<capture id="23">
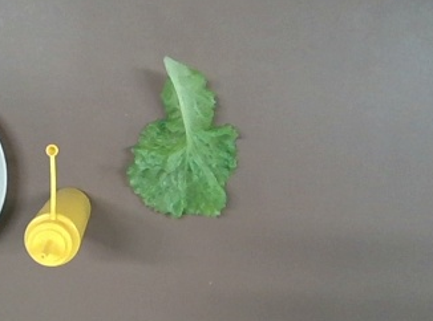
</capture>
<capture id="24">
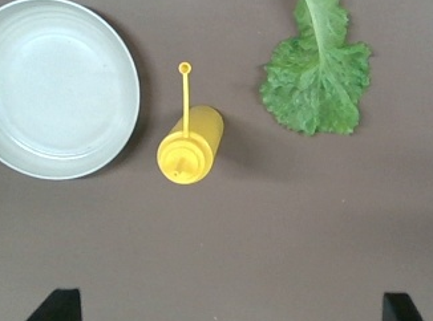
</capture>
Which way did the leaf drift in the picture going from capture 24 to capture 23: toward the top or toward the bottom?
toward the bottom
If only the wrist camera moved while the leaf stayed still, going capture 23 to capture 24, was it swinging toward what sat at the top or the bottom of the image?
the bottom
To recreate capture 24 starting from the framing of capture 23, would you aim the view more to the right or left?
left
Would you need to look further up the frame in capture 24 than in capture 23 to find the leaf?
yes
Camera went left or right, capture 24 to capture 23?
right
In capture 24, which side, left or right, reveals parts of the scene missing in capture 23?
left
